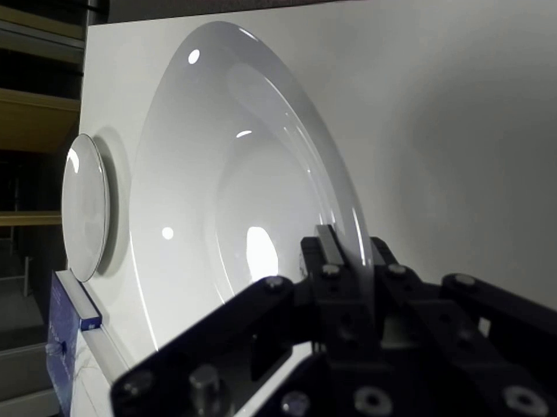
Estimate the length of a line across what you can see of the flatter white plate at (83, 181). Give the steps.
True span: about 22.6 cm
Opposite edges: (85, 134), (85, 280)
Span in the image = 280 - 134 = 146 px
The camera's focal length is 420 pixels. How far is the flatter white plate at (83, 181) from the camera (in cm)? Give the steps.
Depth = focal length * true span / span in the image = 420 * 22.6 / 146 = 65.0 cm
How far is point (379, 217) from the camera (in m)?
0.274
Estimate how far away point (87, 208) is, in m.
0.684
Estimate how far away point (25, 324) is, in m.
3.251
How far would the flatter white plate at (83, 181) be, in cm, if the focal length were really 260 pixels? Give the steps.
Depth = focal length * true span / span in the image = 260 * 22.6 / 146 = 40.2 cm
